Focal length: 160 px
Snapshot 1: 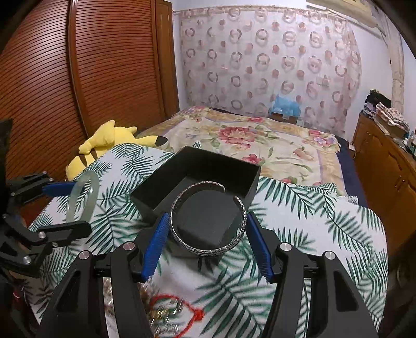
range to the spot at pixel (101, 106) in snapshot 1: 76.2 centimeters
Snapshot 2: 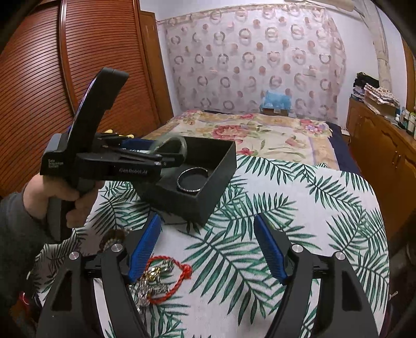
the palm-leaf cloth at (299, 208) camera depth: 19.6 centimeters
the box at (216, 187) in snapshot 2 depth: 21.3 centimeters
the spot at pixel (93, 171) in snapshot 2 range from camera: 11.0 centimeters
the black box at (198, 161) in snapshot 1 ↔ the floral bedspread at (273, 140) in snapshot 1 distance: 87.0 centimeters
